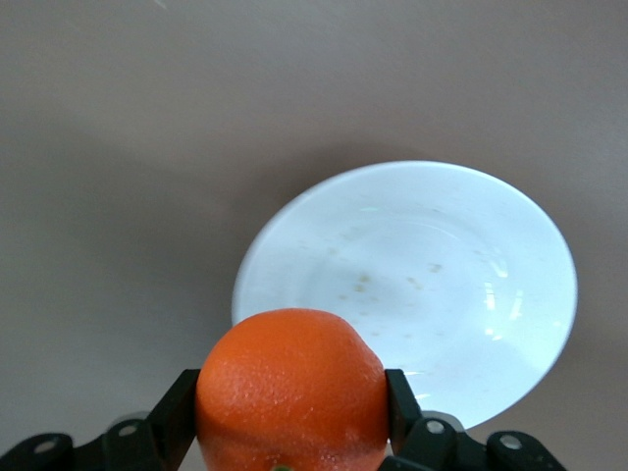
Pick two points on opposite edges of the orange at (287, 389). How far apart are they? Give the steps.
Physical size ~ 6.7 cm
Endpoints: (196, 389), (386, 389)
Apparent size = 386 - 196 = 190 px
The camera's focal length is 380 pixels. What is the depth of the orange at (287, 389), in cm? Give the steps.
Depth = focal length * physical size / apparent size = 380 * 6.7 / 190 = 13.4 cm
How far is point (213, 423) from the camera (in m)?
0.125
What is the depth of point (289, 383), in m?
0.124
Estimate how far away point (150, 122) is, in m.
0.239
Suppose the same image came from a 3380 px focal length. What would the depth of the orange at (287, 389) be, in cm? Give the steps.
Depth = focal length * physical size / apparent size = 3380 * 6.7 / 190 = 119.2 cm
